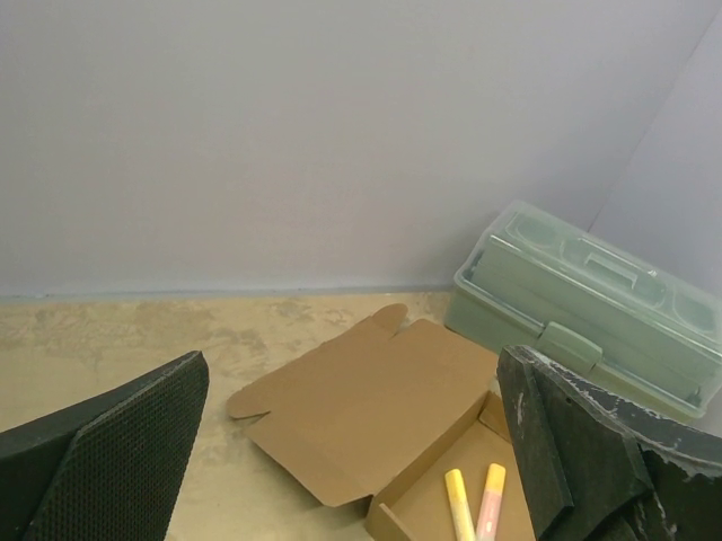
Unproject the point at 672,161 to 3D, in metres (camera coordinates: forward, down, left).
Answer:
(0.870, -0.203, -0.583)

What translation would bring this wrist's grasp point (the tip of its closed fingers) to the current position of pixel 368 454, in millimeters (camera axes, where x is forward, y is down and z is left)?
(432, 196, -9)

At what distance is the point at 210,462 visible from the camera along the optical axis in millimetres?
579

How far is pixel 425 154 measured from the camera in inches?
31.56

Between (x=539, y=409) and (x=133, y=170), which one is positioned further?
(x=133, y=170)

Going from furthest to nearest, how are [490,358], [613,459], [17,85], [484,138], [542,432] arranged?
[484,138] → [490,358] → [17,85] → [542,432] → [613,459]

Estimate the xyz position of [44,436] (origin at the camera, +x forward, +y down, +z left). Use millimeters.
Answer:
(82, 28, 52)

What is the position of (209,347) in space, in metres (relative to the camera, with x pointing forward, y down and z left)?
(0.718, 0.113, 0.220)

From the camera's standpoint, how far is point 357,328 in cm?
81.6

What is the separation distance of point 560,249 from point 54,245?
75.7cm

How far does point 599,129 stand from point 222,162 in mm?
678

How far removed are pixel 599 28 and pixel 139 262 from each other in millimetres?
814

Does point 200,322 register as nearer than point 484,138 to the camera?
Yes

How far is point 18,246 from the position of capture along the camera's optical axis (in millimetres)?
687

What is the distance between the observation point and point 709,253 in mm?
807

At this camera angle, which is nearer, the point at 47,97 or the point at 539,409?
the point at 539,409

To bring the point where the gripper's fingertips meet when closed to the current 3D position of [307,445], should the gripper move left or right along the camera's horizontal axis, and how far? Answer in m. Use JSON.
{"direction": "left", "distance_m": 0.065}

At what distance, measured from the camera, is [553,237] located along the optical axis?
2.618ft

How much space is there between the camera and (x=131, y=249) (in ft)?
2.44

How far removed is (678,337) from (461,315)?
326 millimetres

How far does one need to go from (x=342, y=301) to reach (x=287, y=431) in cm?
29.7

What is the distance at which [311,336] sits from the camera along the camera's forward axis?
2.559ft

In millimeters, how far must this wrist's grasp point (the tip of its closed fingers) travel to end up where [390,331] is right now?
671

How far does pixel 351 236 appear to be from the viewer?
2.804 feet

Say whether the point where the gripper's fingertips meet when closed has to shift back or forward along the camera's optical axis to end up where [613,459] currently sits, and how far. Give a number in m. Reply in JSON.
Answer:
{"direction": "back", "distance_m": 0.071}

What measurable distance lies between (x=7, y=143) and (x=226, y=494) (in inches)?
19.52

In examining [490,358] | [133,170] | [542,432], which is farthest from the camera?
[490,358]
